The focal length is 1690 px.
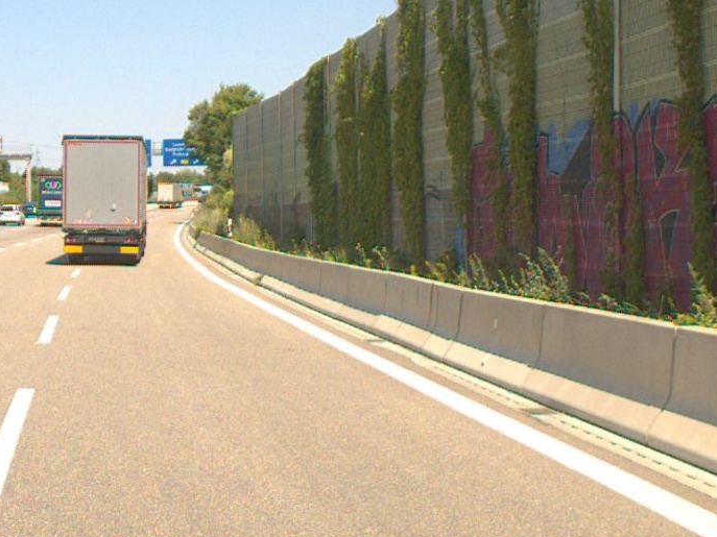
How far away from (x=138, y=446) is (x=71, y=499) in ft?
7.59

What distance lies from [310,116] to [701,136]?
28.3 metres

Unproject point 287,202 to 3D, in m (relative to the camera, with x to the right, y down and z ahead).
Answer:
(-2.29, -2.02, 54.02)

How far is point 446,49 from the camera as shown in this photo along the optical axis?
28751 mm

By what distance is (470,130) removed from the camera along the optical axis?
27.5 m

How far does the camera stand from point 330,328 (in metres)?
24.6

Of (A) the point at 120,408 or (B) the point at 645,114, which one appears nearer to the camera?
(A) the point at 120,408

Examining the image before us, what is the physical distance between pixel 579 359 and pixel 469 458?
362cm

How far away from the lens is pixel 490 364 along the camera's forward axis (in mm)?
17292

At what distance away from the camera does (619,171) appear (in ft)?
65.4

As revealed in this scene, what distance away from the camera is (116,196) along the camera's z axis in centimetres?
5248

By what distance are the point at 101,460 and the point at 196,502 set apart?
5.40ft

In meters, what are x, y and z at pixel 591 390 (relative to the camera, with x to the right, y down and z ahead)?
(1.88, 0.95, 14.14)

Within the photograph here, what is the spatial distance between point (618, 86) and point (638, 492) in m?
10.6

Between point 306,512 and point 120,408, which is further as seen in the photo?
point 120,408

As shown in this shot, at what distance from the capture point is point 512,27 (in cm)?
2457

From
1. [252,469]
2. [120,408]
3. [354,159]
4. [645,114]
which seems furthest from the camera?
[354,159]

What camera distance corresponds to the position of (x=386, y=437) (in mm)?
12412

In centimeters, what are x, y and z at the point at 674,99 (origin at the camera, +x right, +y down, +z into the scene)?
(322, -166, 1776)

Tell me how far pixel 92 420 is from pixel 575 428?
373 cm

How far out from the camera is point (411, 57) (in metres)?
31.6

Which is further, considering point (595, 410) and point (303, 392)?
point (303, 392)

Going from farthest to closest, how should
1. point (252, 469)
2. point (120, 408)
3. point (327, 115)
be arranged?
point (327, 115)
point (120, 408)
point (252, 469)
